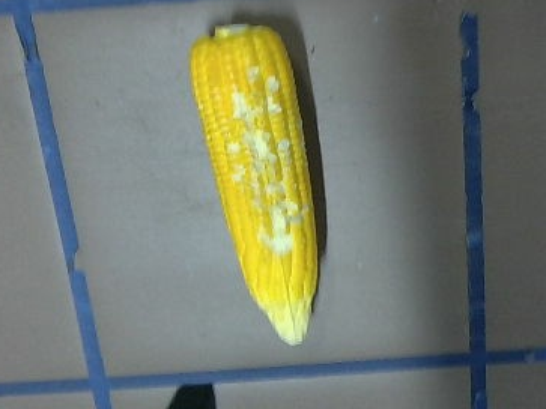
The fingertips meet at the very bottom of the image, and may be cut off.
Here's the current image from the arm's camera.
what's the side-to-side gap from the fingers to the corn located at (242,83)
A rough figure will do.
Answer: That's 8 cm to the left.
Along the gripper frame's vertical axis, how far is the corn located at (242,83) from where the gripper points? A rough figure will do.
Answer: The gripper should go 7 cm up.
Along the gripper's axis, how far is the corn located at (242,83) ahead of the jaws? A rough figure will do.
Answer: 19 cm or so.
